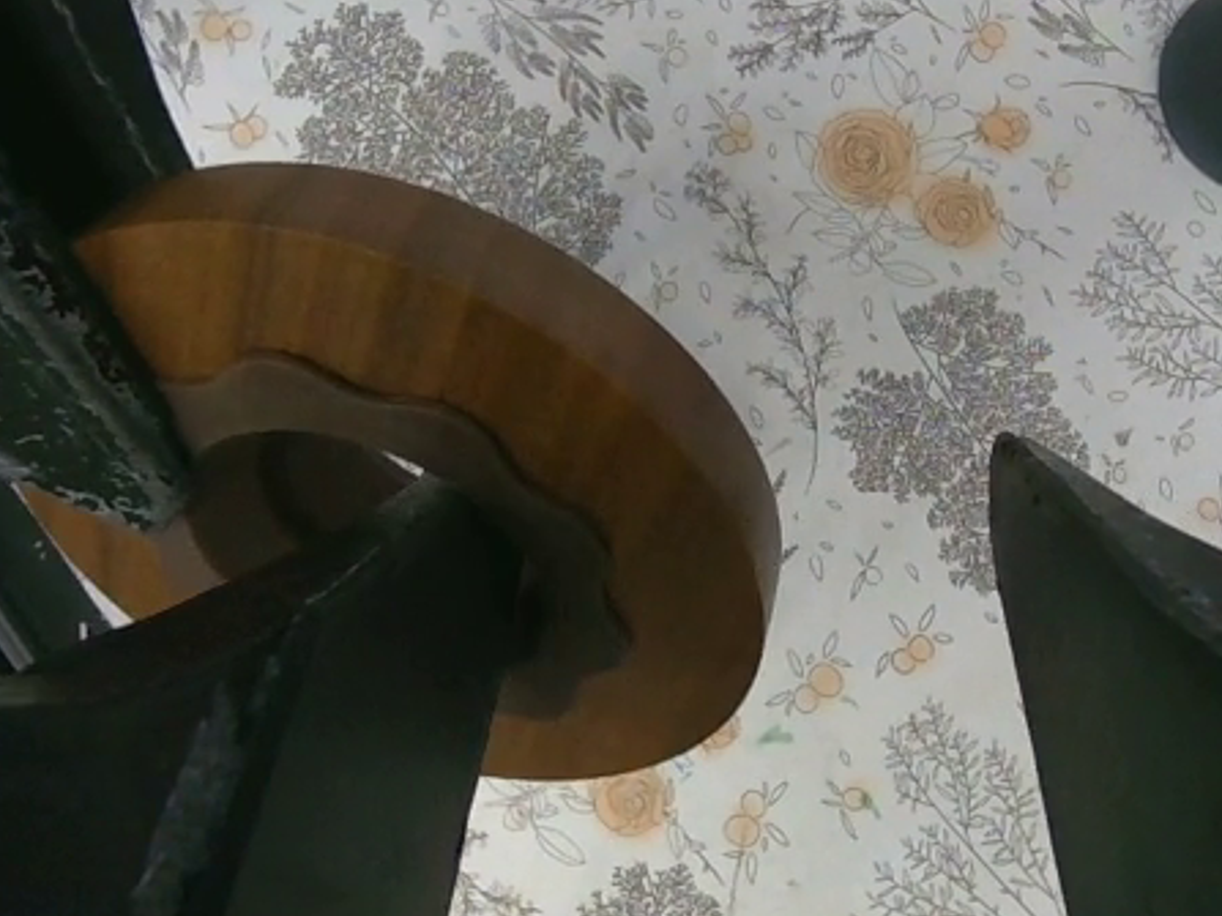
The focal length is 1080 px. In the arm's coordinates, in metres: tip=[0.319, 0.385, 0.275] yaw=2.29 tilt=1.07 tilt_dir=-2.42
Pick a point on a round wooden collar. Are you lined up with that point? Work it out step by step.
Round wooden collar: at (348, 310)
Where the gripper would land if lowered straight down: (749, 468)
Gap right in the picture: about -0.038 m
Gap up in the picture: about 0.012 m
Picture right, in the arm's axes = (cos(yaw), sin(yaw)) = (cos(2.29), sin(2.29)) = (-0.659, 0.752)
Picture up, in the arm's axes = (-sin(yaw), cos(yaw)) = (-0.752, -0.659)
Move = gap right * picture right + gap up * picture up = -0.038 * (-0.659, 0.752) + 0.012 * (-0.752, -0.659) = (0.016, -0.036) m
Goal = tip + move = (0.319, 0.385) + (0.016, -0.036) = (0.335, 0.349) m
Distance to move = sqrt(0.016^2 + (-0.036)^2) = 0.039 m
Lined up (within 0.02 m)? 0.039 >= 0.02, so no
